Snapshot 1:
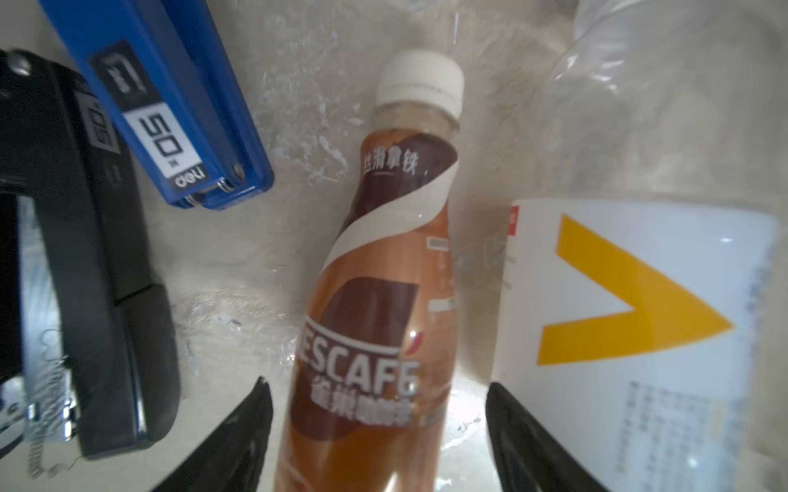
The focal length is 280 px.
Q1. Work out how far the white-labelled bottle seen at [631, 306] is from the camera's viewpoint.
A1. Approximately 7.2cm

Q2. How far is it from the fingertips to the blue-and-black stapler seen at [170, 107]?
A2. Approximately 10.8cm

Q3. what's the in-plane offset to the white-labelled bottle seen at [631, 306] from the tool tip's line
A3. 6.7cm right, then 4.0cm up

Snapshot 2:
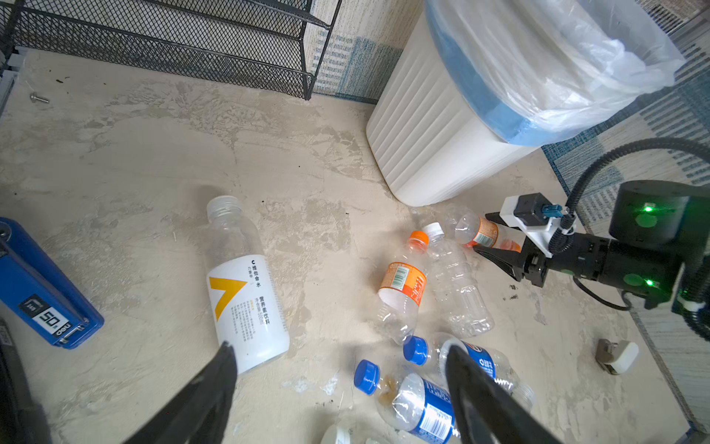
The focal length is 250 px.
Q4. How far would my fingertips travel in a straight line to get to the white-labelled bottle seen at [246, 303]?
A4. Approximately 17.9cm

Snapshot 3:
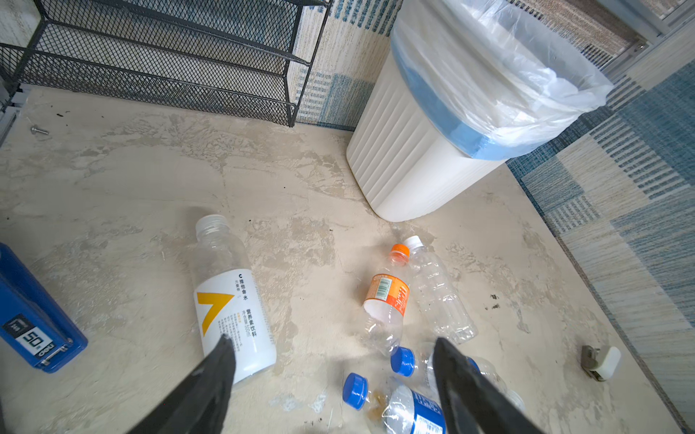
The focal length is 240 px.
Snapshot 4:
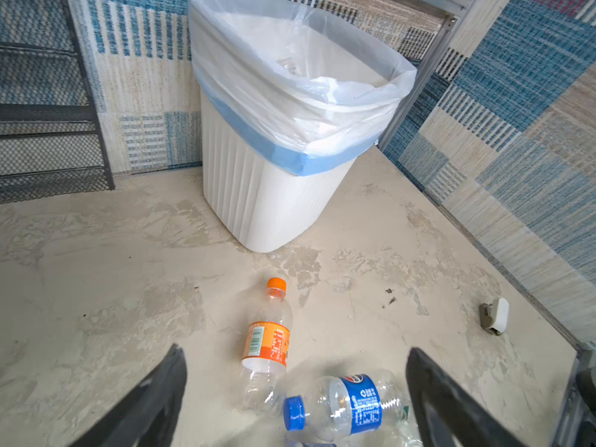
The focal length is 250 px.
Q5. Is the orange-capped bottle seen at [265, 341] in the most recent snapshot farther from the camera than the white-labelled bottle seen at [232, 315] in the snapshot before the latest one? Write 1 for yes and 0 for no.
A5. 1

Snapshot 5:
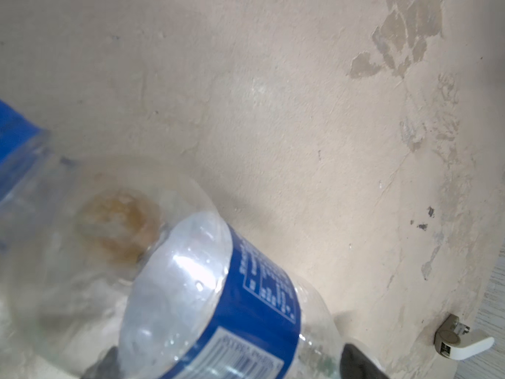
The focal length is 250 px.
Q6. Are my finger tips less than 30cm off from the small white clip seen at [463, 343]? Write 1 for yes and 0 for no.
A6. 0

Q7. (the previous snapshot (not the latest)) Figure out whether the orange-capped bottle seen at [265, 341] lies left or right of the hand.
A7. Left

